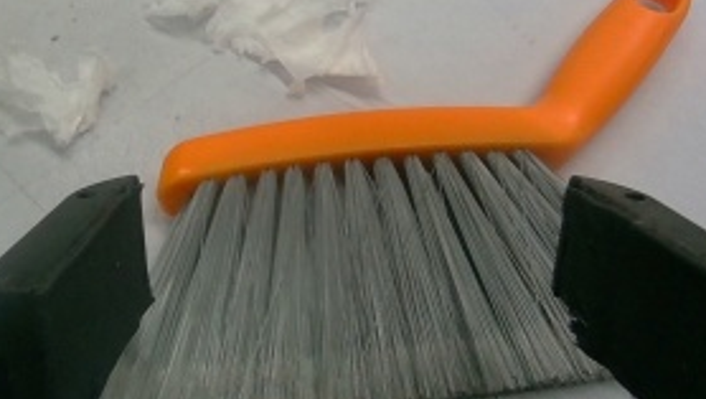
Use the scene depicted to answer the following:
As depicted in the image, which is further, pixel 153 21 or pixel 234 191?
pixel 153 21

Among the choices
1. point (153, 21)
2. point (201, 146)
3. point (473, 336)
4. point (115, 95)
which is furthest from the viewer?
point (153, 21)

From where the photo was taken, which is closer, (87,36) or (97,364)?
(97,364)

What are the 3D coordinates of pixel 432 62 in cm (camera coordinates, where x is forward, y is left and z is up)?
(19.6, -2.8, 4.8)

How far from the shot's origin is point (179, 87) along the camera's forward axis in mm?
179

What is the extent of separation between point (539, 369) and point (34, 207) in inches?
5.44

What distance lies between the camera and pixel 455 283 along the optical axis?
0.436ft

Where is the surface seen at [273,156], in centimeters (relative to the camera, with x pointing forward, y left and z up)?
(14.7, 2.2, 1.2)

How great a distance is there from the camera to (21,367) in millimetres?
62

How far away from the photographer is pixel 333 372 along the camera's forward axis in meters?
0.120

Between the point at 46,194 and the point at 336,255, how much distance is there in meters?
0.088

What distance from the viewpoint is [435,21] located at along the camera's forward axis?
20.8 cm

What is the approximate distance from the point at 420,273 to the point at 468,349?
20mm

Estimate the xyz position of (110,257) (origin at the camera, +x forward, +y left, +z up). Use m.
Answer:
(0.079, 0.036, -0.009)

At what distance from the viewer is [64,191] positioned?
0.504ft

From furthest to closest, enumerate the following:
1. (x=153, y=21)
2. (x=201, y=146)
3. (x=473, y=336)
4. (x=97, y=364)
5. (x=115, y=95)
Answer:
(x=153, y=21)
(x=115, y=95)
(x=201, y=146)
(x=473, y=336)
(x=97, y=364)

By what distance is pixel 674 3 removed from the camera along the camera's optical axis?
208 millimetres

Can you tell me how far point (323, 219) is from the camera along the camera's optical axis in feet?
0.460

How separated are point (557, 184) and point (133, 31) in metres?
0.151

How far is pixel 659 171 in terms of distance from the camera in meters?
0.178

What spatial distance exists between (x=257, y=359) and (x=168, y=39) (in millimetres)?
125

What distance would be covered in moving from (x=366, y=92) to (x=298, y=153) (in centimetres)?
4.7

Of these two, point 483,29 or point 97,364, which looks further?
point 483,29
